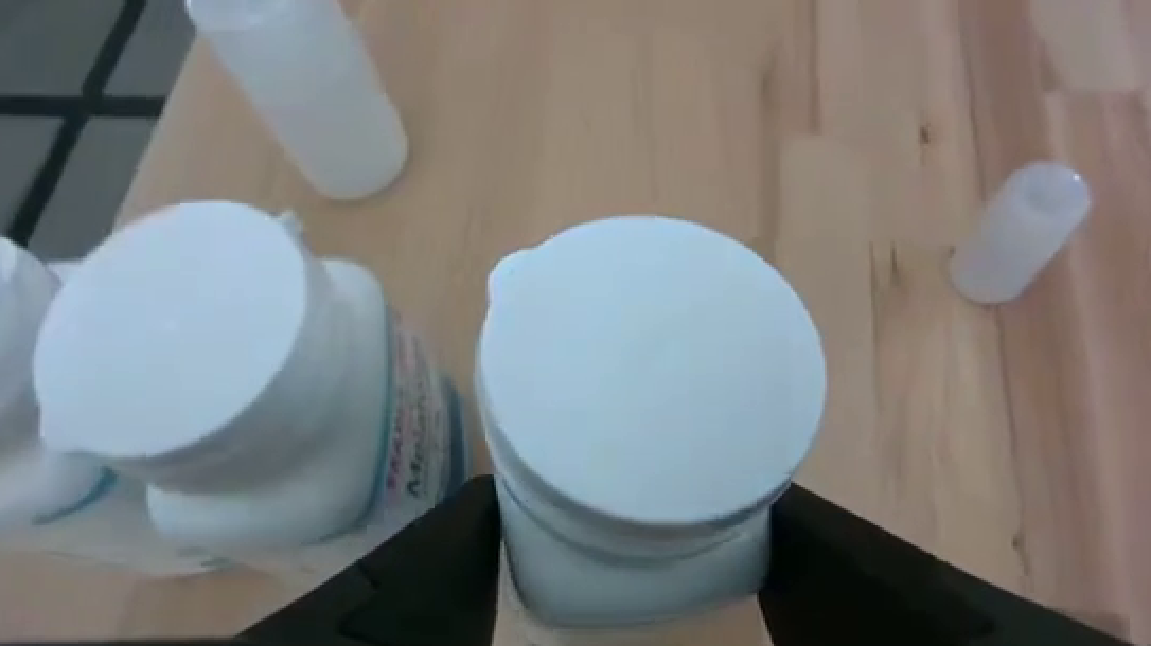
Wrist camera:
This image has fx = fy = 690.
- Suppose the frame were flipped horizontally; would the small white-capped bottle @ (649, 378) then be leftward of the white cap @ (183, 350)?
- yes
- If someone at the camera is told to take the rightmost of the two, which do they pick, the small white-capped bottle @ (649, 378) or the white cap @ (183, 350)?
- the small white-capped bottle
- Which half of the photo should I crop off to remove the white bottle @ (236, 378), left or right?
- left
